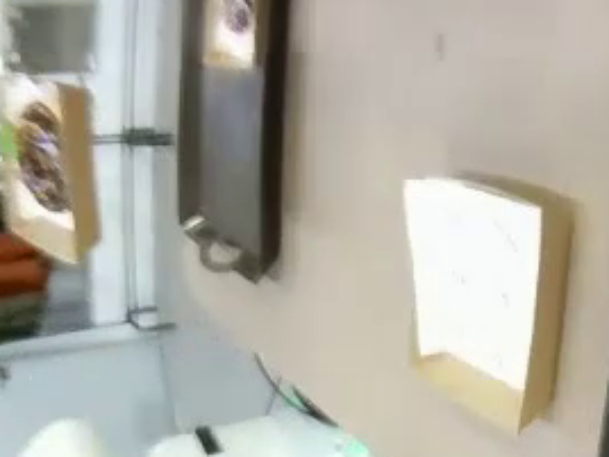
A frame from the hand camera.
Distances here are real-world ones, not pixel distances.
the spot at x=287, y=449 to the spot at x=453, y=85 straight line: 24.2 in
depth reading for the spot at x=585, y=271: 18.1 in
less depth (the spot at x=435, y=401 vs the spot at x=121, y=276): the spot at x=435, y=401
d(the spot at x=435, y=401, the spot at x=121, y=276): 155.6 in
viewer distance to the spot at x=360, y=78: 26.8 in
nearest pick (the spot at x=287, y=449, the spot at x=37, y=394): the spot at x=287, y=449
